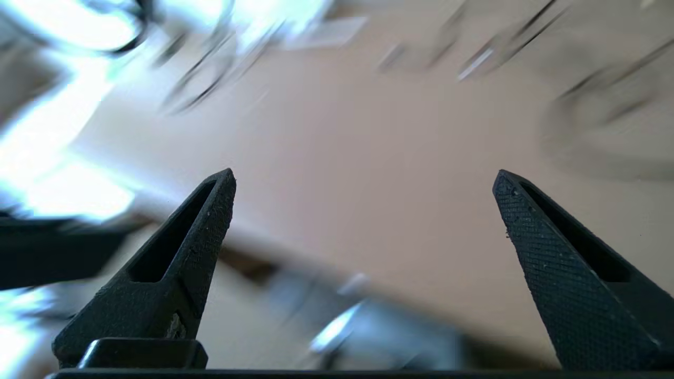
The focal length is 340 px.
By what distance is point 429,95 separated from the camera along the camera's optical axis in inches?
18.85

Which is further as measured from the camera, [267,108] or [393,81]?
[267,108]

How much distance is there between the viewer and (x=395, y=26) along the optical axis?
59.2 cm

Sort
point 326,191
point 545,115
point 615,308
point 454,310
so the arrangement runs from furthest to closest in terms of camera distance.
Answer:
point 326,191, point 545,115, point 454,310, point 615,308

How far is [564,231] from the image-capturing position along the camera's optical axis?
0.298 ft

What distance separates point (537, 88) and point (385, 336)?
339mm

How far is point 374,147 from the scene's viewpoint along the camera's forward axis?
48.3cm

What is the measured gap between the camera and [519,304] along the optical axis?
0.30m

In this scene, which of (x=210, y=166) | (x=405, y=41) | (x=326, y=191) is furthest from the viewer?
(x=210, y=166)

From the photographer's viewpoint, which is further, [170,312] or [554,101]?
[554,101]

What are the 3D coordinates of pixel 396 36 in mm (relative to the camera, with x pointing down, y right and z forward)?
(-263, 99, 578)

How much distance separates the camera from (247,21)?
92.3 cm

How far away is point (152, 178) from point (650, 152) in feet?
2.77

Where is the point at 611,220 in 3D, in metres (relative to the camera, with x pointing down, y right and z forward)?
(0.028, 0.247, 0.303)

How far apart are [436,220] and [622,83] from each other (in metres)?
0.24

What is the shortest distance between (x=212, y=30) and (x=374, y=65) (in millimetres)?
659

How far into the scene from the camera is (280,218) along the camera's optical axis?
1.662ft

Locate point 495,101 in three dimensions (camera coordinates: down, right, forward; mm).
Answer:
(-112, 196, 423)

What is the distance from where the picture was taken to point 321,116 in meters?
0.57

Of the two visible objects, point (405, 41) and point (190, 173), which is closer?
point (405, 41)

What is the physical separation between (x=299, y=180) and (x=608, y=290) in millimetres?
471

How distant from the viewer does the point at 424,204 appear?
0.40 metres

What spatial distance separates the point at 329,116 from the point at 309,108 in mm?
59
